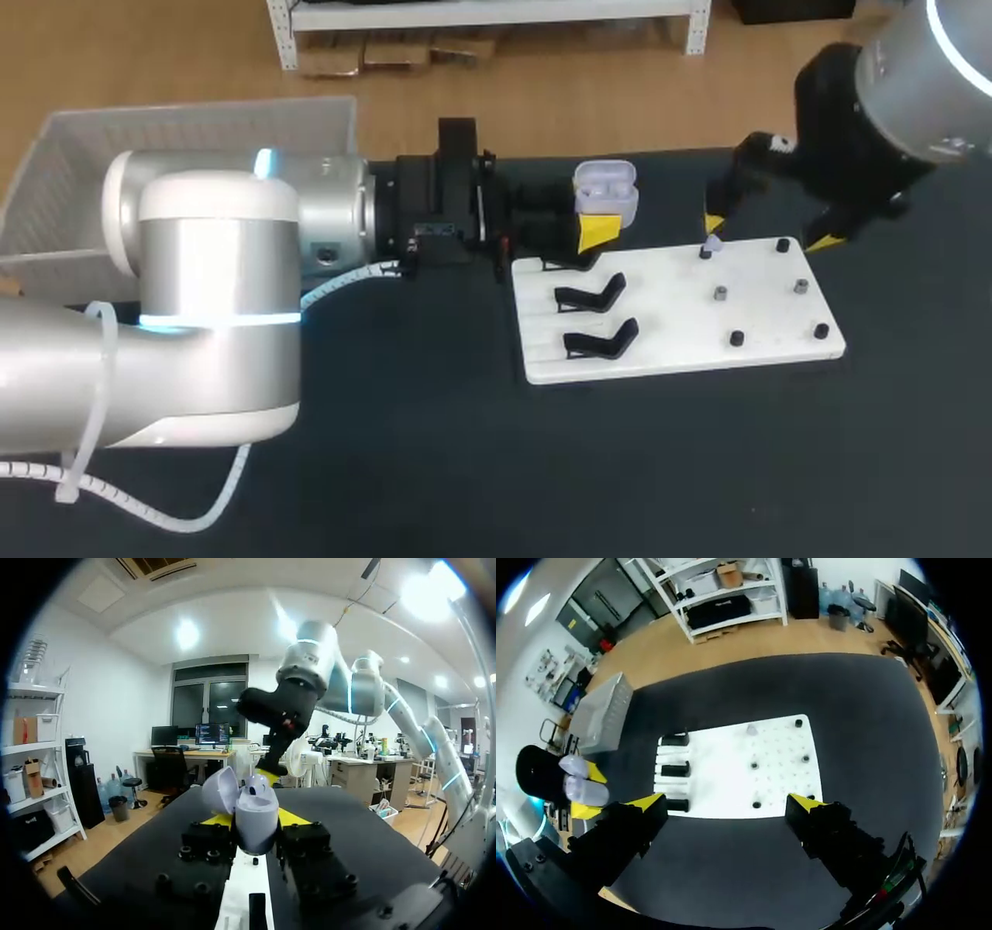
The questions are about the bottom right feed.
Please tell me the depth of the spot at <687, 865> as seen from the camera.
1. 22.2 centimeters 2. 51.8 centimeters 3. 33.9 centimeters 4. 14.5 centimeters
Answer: 1. 22.2 centimeters
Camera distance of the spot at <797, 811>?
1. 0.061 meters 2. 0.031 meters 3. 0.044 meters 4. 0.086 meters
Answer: 4. 0.086 meters
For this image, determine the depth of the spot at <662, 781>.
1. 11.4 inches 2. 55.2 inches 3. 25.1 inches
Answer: 1. 11.4 inches
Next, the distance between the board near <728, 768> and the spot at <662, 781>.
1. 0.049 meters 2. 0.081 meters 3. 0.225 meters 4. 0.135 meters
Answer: 4. 0.135 meters
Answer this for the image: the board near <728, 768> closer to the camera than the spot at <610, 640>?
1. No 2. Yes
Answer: 2. Yes
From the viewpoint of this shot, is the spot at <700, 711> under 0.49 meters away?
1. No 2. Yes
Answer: 2. Yes
